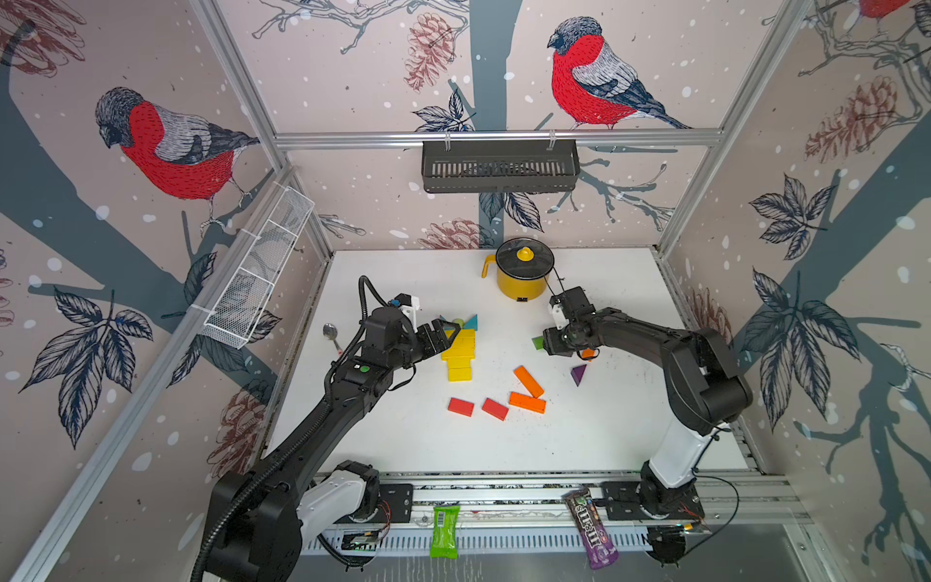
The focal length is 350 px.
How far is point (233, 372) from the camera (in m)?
0.819
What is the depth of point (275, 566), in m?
0.394
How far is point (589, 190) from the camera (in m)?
1.094
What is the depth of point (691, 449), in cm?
55.3
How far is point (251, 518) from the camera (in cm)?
43.9
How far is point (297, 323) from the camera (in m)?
1.104
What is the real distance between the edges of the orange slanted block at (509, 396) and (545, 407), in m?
0.092
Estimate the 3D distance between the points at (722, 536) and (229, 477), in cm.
88.0
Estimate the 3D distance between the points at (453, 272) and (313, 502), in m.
0.722
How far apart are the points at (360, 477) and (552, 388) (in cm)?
49.6
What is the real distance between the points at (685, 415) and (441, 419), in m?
0.545
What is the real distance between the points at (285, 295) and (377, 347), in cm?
57.5
